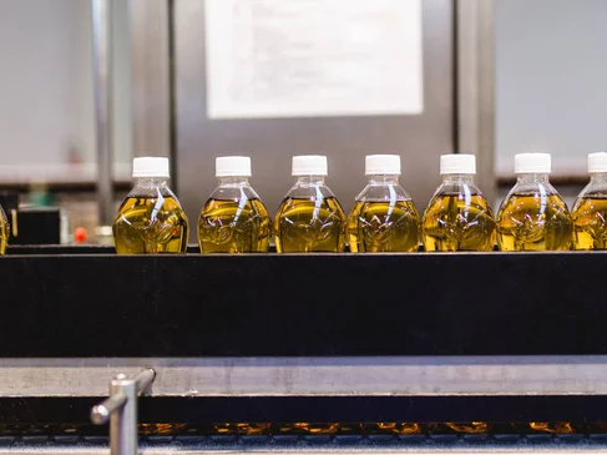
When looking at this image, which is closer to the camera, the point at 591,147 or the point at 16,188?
the point at 16,188

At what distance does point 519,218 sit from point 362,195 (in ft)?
0.63

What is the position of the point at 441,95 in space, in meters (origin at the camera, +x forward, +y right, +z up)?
(1.39, 0.27, 0.26)

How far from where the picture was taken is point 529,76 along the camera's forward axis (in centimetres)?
480

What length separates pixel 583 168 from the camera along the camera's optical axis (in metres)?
3.07

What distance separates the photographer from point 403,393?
2.46ft

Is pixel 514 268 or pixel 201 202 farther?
pixel 201 202

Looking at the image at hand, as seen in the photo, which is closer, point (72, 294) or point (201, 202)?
point (72, 294)

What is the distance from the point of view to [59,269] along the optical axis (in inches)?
30.0

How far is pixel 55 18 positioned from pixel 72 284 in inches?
168

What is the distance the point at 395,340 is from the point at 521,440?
0.18 metres

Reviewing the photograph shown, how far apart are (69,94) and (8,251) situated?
3925mm

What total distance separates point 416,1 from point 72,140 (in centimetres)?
364

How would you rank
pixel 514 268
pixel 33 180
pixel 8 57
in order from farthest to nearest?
pixel 8 57 > pixel 33 180 > pixel 514 268

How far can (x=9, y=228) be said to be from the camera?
93 centimetres

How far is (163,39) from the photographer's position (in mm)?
1416

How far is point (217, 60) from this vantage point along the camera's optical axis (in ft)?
4.63

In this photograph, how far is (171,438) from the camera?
0.79 m

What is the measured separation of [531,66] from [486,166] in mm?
3715

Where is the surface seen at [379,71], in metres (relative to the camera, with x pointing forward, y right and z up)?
(1.39, 0.15, 0.30)

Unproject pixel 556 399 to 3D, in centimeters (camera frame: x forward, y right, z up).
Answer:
(73, 26, -18)

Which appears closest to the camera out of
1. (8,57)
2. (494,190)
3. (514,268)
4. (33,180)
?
(514,268)

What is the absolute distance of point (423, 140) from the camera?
4.61 ft
